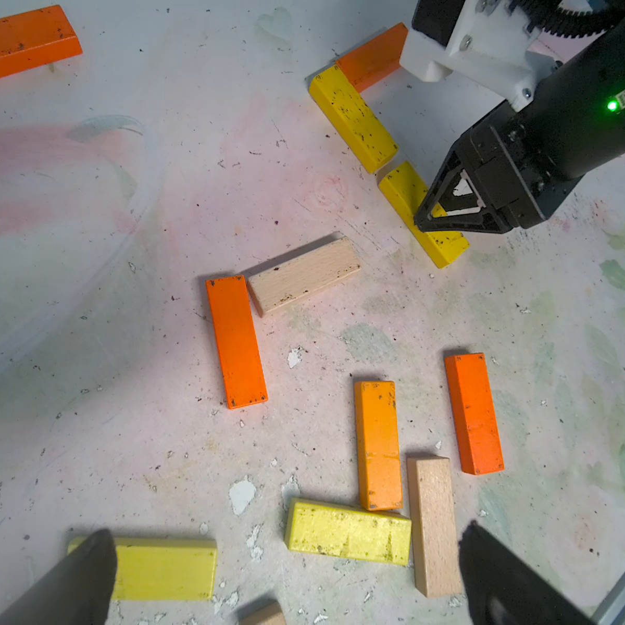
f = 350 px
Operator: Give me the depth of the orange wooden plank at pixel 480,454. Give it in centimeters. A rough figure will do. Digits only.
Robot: 28
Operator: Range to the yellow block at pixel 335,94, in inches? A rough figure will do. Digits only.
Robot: 12
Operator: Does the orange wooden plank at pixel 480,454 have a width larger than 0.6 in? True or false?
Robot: true
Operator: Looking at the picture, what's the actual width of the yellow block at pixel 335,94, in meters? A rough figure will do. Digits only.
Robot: 0.03
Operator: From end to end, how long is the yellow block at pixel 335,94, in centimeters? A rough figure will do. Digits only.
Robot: 9
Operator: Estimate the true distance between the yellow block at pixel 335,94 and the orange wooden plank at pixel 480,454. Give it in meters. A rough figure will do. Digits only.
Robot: 0.30
